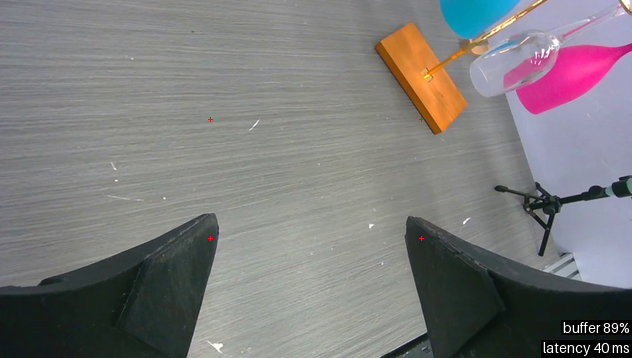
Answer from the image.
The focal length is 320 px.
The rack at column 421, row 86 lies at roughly 62.9 centimeters from the camera.
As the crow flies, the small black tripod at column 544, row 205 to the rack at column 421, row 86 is 37.9 centimeters.
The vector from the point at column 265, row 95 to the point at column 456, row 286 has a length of 44.2 centimeters.
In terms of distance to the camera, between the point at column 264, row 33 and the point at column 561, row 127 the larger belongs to the point at column 561, row 127.
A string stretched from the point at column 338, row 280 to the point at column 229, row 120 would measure 27.9 centimeters.
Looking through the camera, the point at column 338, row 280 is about 47.4 centimeters away.
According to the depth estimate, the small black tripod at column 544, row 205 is 69.0 centimeters from the camera.
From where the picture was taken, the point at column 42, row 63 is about 36.5 centimeters away.
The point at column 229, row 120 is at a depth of 45.3 centimeters.
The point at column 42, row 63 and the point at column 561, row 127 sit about 95.3 centimeters from each other.
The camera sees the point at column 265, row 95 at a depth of 48.9 centimeters.
